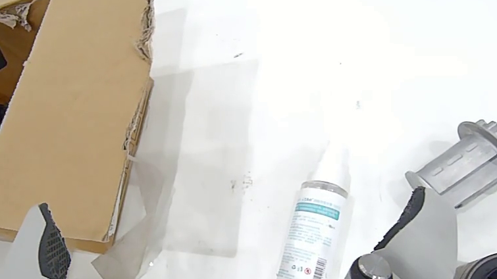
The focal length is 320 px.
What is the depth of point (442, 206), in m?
0.09
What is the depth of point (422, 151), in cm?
26.6
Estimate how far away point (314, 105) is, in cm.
32.4
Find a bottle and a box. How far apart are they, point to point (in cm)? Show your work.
Bottle: at (309, 256), depth ~ 24.2 cm
Box: at (75, 77), depth ~ 24.2 cm
Difference across the image ~ 22.6 cm
Depth difference = 24.2 - 24.2 = 0.0 cm
Total distance = sqrt(difference across the image**2 + depth difference**2) = sqrt(22.6**2 + 0.0**2) = 22.6 cm
